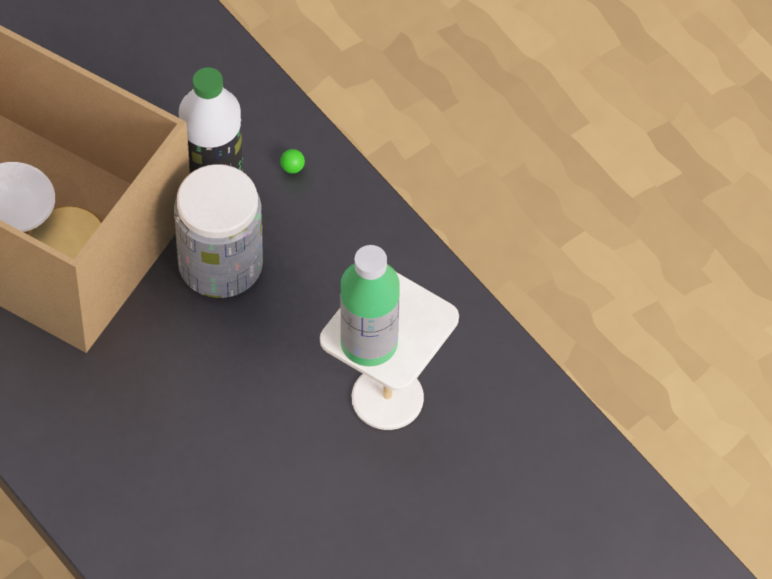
In the actual world, the jar at column 219, row 231 is how far from the ball at column 292, row 160? Answer: approximately 0.2 m
Roughly how far is the bottle at column 369, row 308 from pixel column 198, row 194 in the actual scene? Answer: approximately 0.3 m
Where along the depth axis is pixel column 133, row 283, counting from the camera? Answer: approximately 3.5 m
what is distance of the jar at column 219, row 231 to the camera Answer: approximately 3.4 m
Work out how far pixel column 626, row 204 is from pixel column 25, row 433. Answer: approximately 1.2 m
